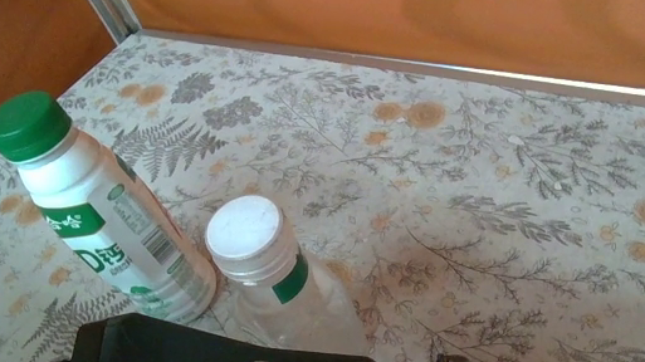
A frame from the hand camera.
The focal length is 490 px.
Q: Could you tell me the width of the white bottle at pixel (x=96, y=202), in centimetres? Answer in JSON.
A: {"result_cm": 6.0}
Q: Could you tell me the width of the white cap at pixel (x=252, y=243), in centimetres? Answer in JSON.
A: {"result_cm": 3.9}
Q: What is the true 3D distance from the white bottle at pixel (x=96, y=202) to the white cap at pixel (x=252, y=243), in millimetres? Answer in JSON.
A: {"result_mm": 128}
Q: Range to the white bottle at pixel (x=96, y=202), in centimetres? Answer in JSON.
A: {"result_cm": 29.1}
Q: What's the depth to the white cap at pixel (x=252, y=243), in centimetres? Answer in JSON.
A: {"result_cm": 22.4}
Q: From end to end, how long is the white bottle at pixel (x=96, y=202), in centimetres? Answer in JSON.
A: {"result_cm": 19.9}
